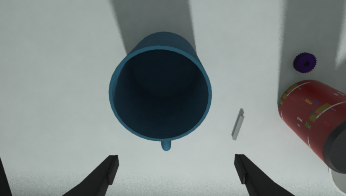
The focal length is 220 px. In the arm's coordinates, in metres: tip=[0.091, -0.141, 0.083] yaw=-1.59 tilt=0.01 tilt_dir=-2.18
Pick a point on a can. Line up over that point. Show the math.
Can: at (318, 120)
Where the gripper would land: (174, 76)
Offset right in the image ≈ 0.155 m
Offset up in the image ≈ -0.027 m
Image right, in the arm's axes = (cos(yaw), sin(yaw)) = (cos(-1.59), sin(-1.59)) = (-0.019, -1.000)
Image up, in the arm's axes = (-sin(yaw), cos(yaw)) = (1.000, -0.019)
Move = offset right × image right + offset up × image up = 0.155 × (-0.019, -1.000) + (-0.027) × (1.000, -0.019) = (-0.030, -0.154) m
Goal = tip + move = (0.091, -0.141) + (-0.030, -0.154) = (0.061, -0.295) m
Length of the move = √((-0.030)² + (-0.154)²) = 0.157 m
Already lined up (within 0.02 m)? 0.157 ≥ 0.02, so no
